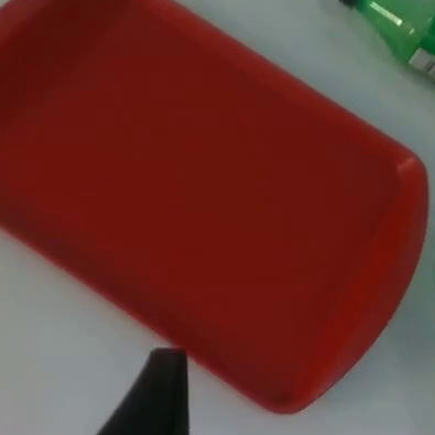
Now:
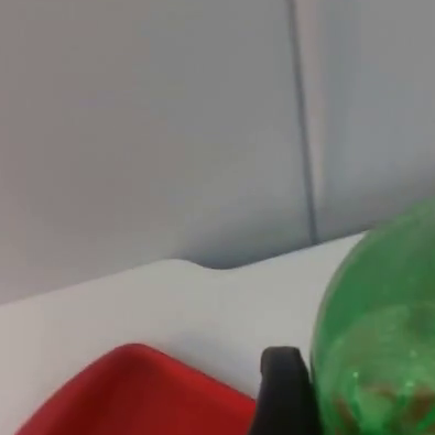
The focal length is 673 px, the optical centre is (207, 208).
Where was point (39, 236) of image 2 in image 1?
out of view
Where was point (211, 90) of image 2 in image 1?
out of view
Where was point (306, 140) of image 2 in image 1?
out of view
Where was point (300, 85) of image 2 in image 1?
out of view
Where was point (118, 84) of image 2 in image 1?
out of view
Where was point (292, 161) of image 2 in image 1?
out of view
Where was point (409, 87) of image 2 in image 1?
out of view
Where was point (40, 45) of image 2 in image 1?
out of view
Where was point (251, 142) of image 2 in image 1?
out of view
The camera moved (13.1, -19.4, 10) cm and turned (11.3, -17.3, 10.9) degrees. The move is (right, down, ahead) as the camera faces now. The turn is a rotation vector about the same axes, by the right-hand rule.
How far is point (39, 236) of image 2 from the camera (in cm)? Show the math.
Match in image 1: out of view, so can't triangulate
Depth by eye ≈ 52.5 cm
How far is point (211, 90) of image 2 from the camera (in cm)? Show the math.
Match in image 1: out of view, so can't triangulate
Depth by eye ≈ 45.0 cm
